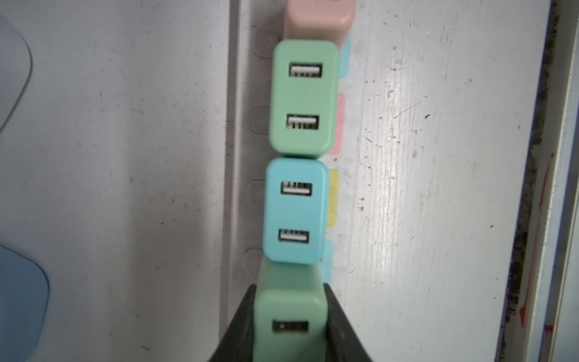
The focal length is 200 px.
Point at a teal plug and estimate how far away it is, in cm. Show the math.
Pixel: (294, 210)
Edge pixels: (292, 263), (298, 158)
Size in the image = sqrt((298 - 292)^2 + (263 - 158)^2) = 105 px
Real size ≈ 4.0 cm
Distance from the camera = focal length * real size / size in the image = 200 * 4.0 / 105 = 7.6 cm
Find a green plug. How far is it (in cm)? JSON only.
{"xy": [289, 313], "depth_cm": 7.0}
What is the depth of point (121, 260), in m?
0.17
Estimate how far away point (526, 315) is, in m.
0.16
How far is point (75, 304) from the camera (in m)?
0.18
